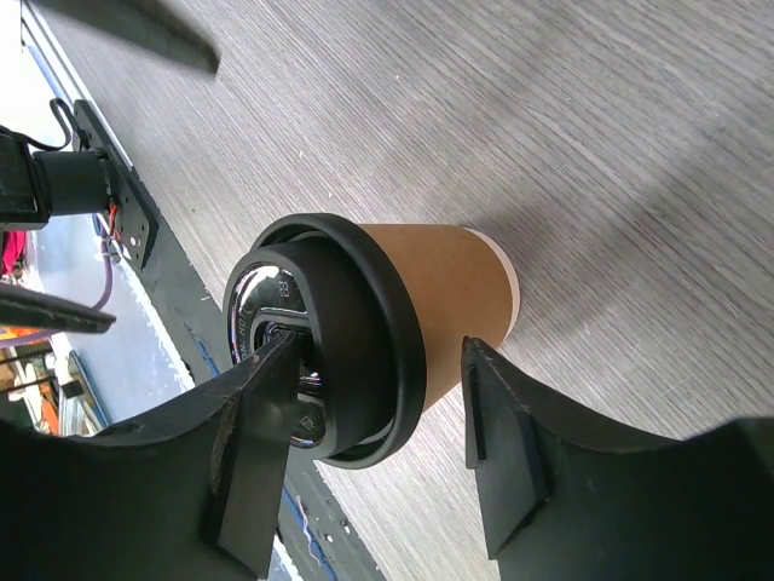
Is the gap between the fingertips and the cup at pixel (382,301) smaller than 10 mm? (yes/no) No.
